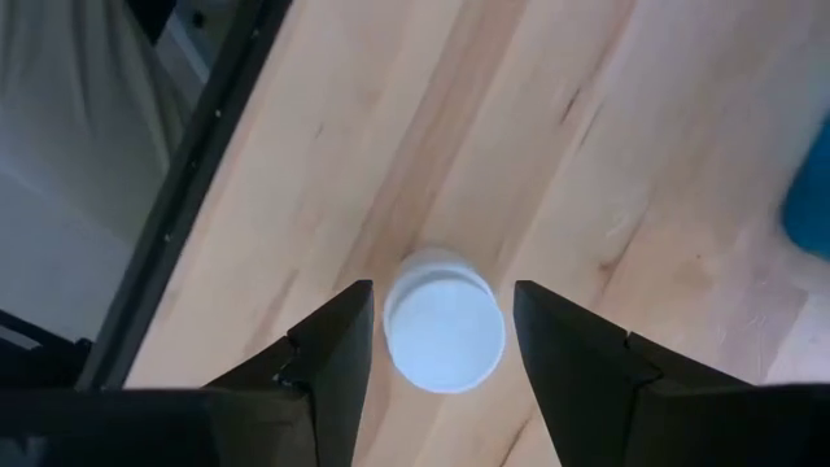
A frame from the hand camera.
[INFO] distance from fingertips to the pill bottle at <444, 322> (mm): 17
